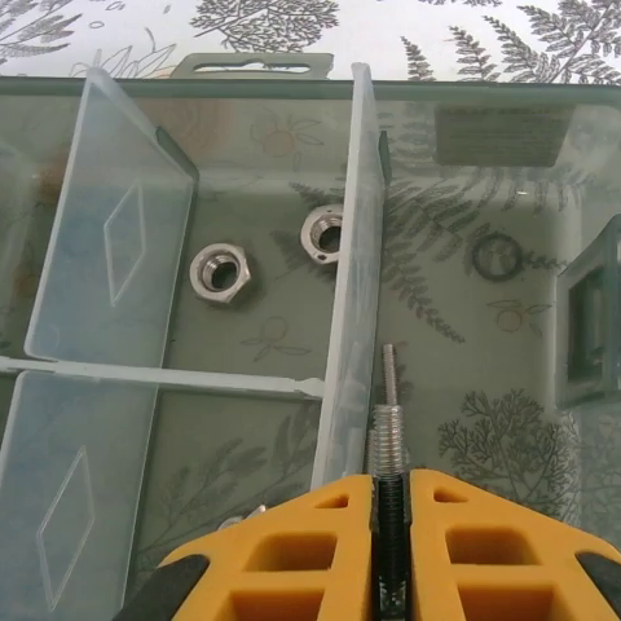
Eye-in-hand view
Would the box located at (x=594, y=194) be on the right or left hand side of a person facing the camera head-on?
Left.
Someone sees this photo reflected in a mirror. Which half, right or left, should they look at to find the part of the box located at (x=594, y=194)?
Left.
